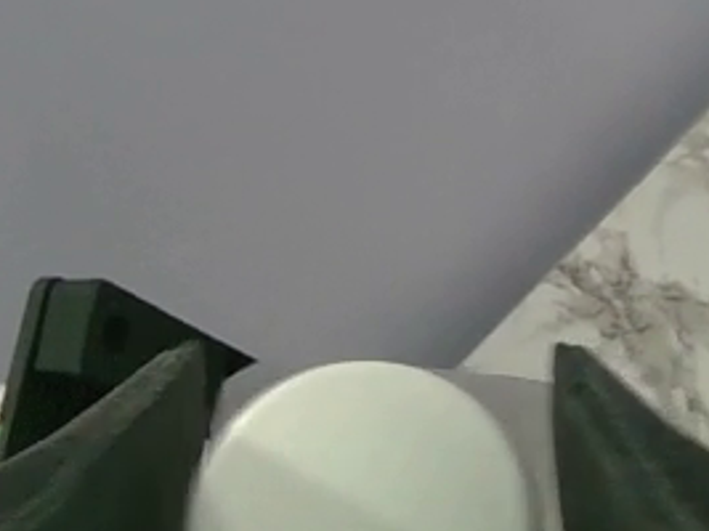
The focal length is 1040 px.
Can you estimate how far the point at (147, 54) is from the point at (134, 256)? Measure in cm. Format: JSON
=> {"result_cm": 13.1}
Estimate how far the point at (14, 399) lies from the point at (399, 229) in the physical scene. Measure in cm. Format: JSON
=> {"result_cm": 54.8}
How far back from the lens is the point at (290, 216)? Measure in cm. Format: JSON
=> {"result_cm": 71.3}
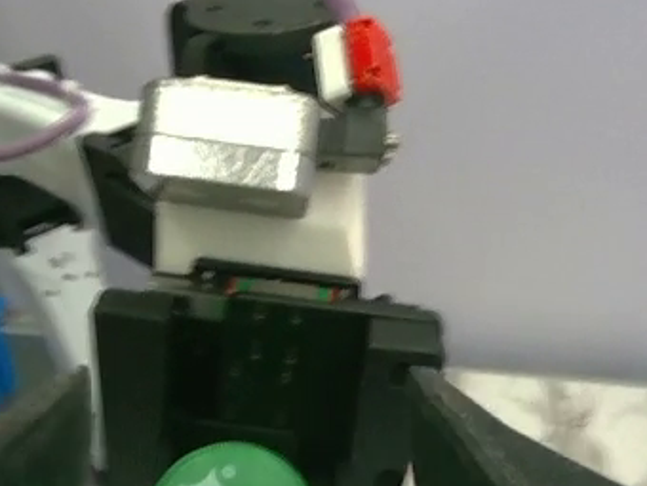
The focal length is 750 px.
Can you estimate how far the point at (470, 340) is from the point at (115, 464)? Measure in cm. Format: JSON
=> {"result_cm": 74.5}
Estimate how far the point at (29, 370) lies from the point at (212, 159) in the physical scene. Measure in cm. Format: JSON
=> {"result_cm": 74.6}
How far back from the lens is the point at (413, 67)? Measure in cm. Format: JSON
=> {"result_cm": 70.1}
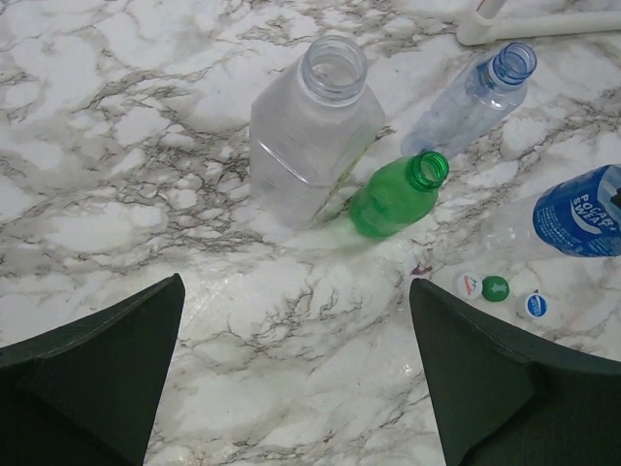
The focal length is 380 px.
Can you estimate how far the point at (352, 49) is from the point at (58, 316)? Measure in cm. Format: JSON
=> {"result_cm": 36.6}
Estimate how far the point at (551, 21) lies from the point at (532, 289) in the physical scene. Measure in cm. Format: JSON
=> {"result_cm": 35.5}
How far back from the lens is the point at (58, 316)? Measure in cm. Format: JSON
=> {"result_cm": 37.2}
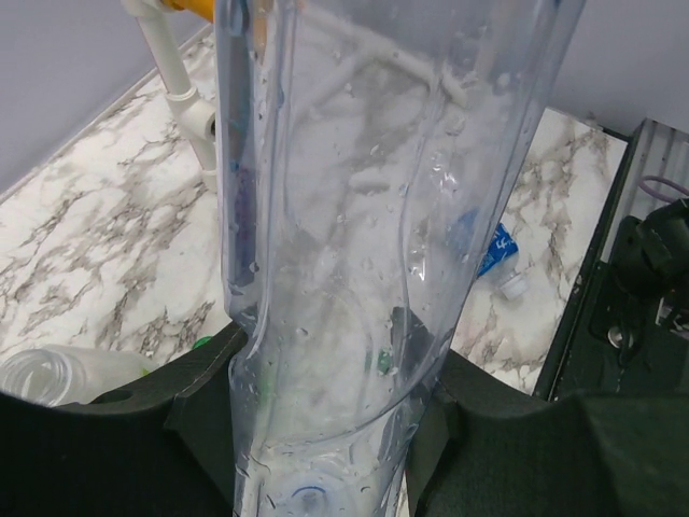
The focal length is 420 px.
Can you estimate how far the point at (299, 391) is from the point at (270, 74)? Measure in cm. Format: JSON
=> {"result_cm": 6.7}
Estimate how far the point at (0, 248) lies from the point at (284, 411) in the physical scene. Measure in cm. Format: JSON
=> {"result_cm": 61.1}
How far back from the lens is the point at (270, 74)? Measure in cm. Format: JSON
=> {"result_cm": 6.9}
